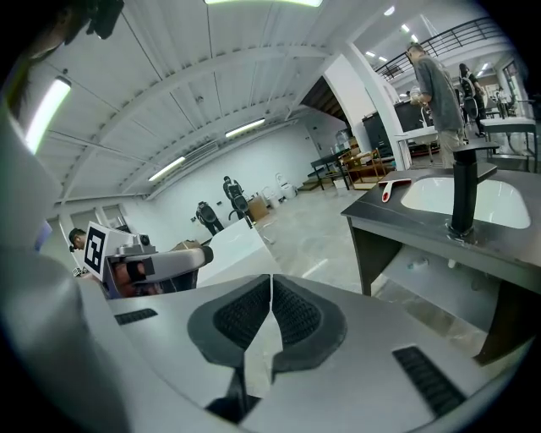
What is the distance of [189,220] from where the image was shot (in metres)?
4.051

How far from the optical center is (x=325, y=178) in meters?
3.458

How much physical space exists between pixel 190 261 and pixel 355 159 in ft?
8.930

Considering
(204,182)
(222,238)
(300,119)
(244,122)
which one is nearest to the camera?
(222,238)

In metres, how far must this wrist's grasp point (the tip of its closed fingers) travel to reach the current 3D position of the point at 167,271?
0.113

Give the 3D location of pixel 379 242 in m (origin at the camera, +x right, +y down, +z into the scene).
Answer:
(0.585, 0.163, 0.565)

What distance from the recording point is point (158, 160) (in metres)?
2.404

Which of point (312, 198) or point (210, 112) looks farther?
point (312, 198)

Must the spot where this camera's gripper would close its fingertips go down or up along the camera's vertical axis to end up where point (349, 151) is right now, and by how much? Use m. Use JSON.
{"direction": "up", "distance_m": 1.398}

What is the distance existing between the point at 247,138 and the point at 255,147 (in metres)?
0.472

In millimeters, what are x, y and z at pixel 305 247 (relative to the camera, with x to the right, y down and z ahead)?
(445, 468, 1640)

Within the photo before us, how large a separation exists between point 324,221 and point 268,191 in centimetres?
279.0

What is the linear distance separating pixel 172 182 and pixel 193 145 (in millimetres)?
1469

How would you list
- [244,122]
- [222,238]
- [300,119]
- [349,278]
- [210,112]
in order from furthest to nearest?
[300,119], [244,122], [210,112], [222,238], [349,278]

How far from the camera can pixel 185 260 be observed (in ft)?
0.413

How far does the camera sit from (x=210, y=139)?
11.074 feet

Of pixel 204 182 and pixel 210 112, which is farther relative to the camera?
pixel 204 182

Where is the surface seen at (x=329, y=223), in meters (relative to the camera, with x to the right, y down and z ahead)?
(0.881, 0.177, 1.875)

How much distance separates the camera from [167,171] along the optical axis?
10.989 ft

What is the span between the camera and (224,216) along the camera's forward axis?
4.378 meters

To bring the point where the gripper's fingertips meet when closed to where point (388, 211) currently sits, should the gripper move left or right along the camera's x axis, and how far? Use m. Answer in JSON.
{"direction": "right", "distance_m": 0.394}

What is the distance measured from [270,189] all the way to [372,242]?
4.176 metres

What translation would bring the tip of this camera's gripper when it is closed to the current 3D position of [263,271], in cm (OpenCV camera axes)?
(-6.7, 44.5, 91.8)

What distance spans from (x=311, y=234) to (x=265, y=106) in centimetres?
339.7

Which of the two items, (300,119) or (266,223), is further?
(300,119)

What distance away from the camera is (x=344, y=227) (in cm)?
160.9

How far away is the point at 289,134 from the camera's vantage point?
15.250 feet
